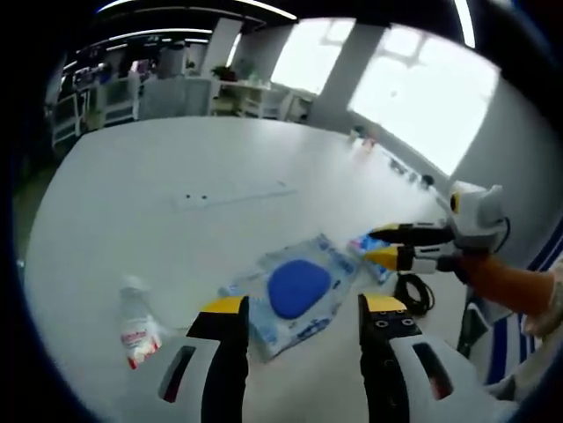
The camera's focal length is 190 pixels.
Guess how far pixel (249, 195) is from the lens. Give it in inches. 15.2 in
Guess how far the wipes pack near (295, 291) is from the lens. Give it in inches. 9.7 in
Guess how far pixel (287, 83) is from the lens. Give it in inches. 124.1 in
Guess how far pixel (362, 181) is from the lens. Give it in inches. 27.3 in
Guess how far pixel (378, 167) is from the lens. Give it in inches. 37.9 in
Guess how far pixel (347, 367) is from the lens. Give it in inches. 7.5 in
